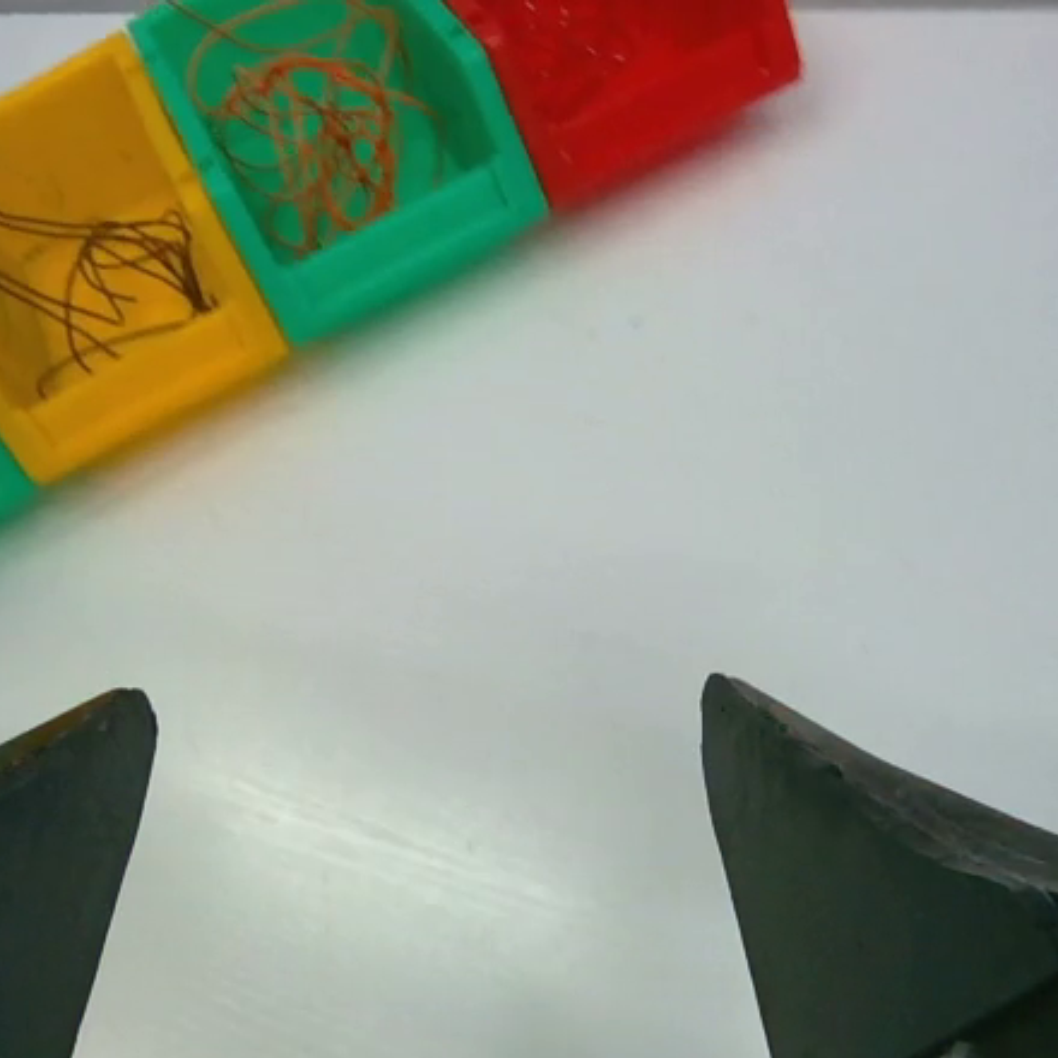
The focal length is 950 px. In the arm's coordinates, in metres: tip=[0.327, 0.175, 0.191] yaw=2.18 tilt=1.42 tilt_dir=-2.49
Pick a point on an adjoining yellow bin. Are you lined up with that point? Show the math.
Adjoining yellow bin: pixel (97, 306)
Going straight down, the gripper lands at: (583, 920)
Error right in the picture ≈ -0.212 m
Error up in the picture ≈ 0.294 m
Picture right, in the arm's axes = (cos(yaw), sin(yaw)) = (cos(2.18), sin(2.18)) = (-0.572, 0.820)
Picture up, in the arm's axes = (-sin(yaw), cos(yaw)) = (-0.820, -0.572)
Move = error right · picture right + error up · picture up = -0.212 · (-0.572, 0.820) + 0.294 · (-0.820, -0.572) = (-0.120, -0.342) m
New position = tip + move = (0.327, 0.175) + (-0.120, -0.342) = (0.207, -0.167) m
Length of the move = √((-0.120)² + (-0.342)²) = 0.362 m
Lined up (within 0.02 m)? 0.362 ≥ 0.02, so no
